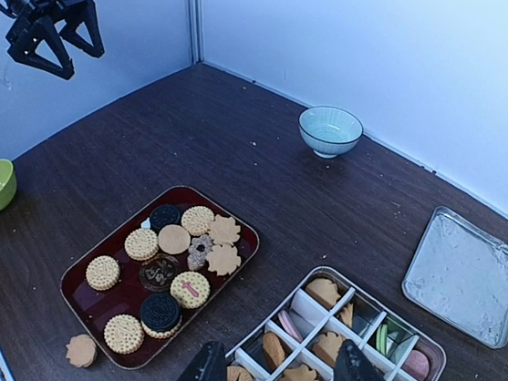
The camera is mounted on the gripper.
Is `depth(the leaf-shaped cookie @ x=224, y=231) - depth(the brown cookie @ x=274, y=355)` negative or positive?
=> positive
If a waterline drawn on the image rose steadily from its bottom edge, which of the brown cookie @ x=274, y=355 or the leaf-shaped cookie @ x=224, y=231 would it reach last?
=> the leaf-shaped cookie
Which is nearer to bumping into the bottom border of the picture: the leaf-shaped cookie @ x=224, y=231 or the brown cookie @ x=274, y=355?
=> the brown cookie
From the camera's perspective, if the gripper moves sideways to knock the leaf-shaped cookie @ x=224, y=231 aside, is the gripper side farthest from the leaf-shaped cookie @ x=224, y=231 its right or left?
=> right
